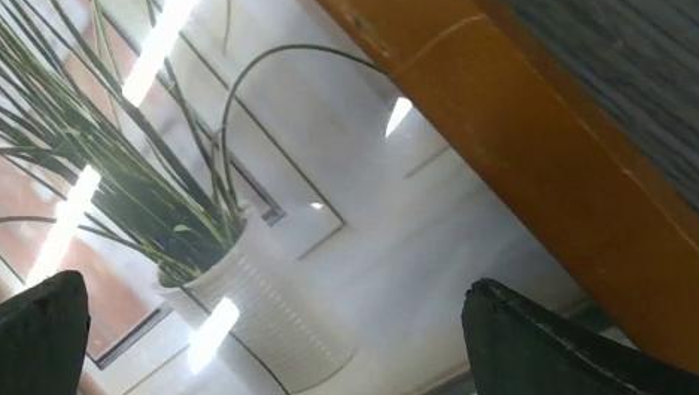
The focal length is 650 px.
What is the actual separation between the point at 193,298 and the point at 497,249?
8.7cm

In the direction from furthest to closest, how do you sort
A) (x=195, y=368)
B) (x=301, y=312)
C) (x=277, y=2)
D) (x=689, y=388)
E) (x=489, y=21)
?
(x=195, y=368) → (x=301, y=312) → (x=277, y=2) → (x=489, y=21) → (x=689, y=388)

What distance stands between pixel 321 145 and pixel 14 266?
0.399 feet

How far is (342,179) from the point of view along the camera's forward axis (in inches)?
6.05

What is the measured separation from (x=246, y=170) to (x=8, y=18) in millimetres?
79

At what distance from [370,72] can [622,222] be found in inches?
2.33

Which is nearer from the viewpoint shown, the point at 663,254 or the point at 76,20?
the point at 663,254

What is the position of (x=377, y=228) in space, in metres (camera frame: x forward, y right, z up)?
(0.156, 0.006, -0.008)

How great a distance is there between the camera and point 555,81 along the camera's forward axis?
125 millimetres

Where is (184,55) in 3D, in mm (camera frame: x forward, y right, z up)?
(154, -40, 34)

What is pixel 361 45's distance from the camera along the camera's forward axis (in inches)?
5.27

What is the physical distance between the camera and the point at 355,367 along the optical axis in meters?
0.174

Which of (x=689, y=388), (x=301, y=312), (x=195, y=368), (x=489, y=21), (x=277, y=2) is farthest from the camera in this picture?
(x=195, y=368)

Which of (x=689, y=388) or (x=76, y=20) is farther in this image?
(x=76, y=20)

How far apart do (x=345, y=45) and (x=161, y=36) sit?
4.7cm

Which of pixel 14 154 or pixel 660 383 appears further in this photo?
pixel 14 154

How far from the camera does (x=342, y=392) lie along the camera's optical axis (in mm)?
179

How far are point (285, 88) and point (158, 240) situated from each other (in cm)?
6.2

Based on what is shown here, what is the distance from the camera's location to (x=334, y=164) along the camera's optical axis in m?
0.153

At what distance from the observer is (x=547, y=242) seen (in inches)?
5.25

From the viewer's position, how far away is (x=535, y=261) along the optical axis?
14.8cm

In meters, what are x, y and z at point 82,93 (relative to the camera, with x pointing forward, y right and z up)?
(0.168, -0.072, 0.028)

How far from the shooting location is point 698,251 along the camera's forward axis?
0.124m
